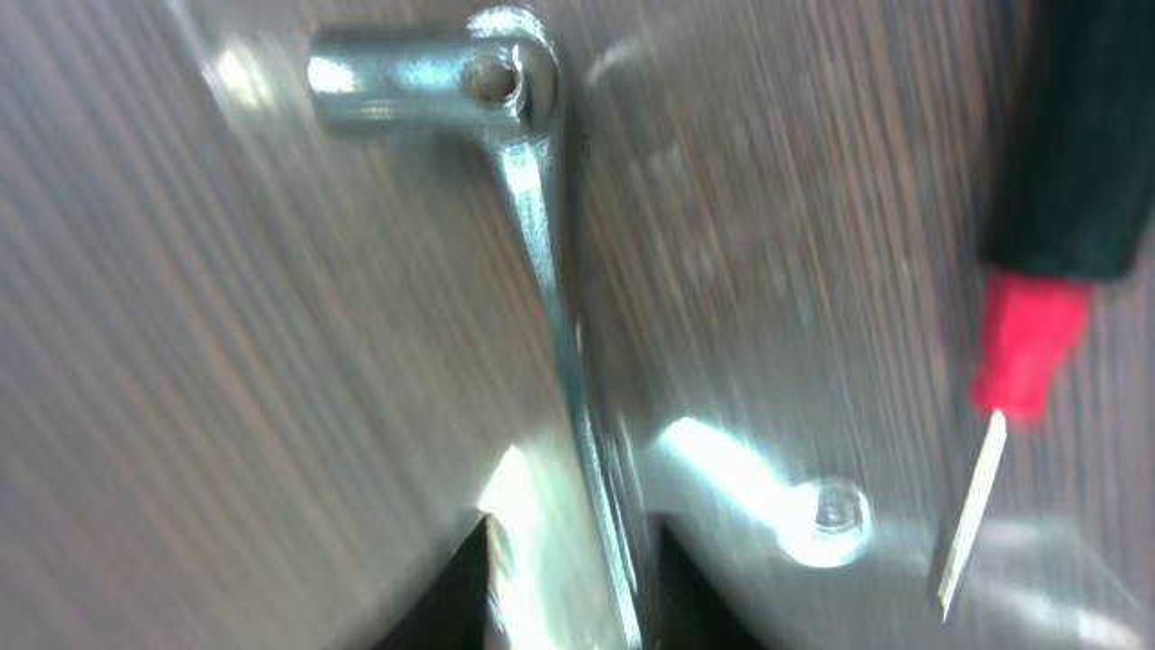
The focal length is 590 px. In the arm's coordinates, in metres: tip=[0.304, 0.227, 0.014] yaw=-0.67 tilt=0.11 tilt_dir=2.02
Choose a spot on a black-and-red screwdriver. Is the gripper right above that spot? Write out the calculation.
Black-and-red screwdriver: pixel (1072, 206)
Where the gripper would land: (584, 454)
Offset right in the image ≈ 0.066 m
Offset up in the image ≈ 0.054 m
Image right, in the arm's axes = (cos(yaw), sin(yaw)) = (cos(-0.67), sin(-0.67)) = (0.784, -0.621)
Image up, in the arm's axes = (-sin(yaw), cos(yaw)) = (0.621, 0.784)
Move = offset right × image right + offset up × image up = 0.066 × (0.784, -0.621) + 0.054 × (0.621, 0.784) = (0.085, 0.001) m
Goal = tip + move = (0.304, 0.227) + (0.085, 0.001) = (0.389, 0.228) m
Distance to move = √(0.085² + 0.001²) = 0.085 m
Lined up (within 0.02 m)? 0.085 ≥ 0.02, so no
